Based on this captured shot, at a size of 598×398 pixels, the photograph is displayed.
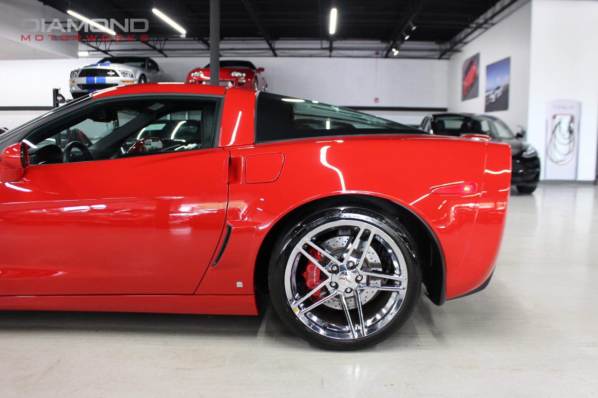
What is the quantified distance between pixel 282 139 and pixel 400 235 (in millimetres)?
637

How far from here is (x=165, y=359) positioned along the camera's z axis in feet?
5.10

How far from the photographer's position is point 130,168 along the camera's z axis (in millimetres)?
1596

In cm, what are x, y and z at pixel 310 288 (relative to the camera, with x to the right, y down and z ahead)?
(5, 38, 161)

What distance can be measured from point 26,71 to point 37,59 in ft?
3.44

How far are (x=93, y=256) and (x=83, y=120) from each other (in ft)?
2.10

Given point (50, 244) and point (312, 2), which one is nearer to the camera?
point (50, 244)

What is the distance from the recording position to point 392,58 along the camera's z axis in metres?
16.1

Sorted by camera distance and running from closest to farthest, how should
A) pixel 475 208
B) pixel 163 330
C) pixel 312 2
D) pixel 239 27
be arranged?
pixel 475 208
pixel 163 330
pixel 312 2
pixel 239 27

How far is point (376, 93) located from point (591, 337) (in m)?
15.5

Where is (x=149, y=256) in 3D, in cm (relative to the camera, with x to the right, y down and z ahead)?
(-61, 23, 156)

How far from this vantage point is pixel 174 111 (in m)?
1.75

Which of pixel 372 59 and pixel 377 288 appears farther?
pixel 372 59

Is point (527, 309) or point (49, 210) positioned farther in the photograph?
point (527, 309)

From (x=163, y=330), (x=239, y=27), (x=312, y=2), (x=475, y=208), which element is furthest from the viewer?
(x=239, y=27)

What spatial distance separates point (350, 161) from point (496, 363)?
39.6 inches

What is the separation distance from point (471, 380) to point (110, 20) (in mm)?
15951

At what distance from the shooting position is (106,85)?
9188 millimetres

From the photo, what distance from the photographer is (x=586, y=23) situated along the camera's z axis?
880 cm

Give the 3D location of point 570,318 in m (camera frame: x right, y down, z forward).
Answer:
(1.39, 0.62, 1.96)

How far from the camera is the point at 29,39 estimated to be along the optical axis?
37.7ft

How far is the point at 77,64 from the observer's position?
15.1 meters

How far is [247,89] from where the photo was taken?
68.5 inches
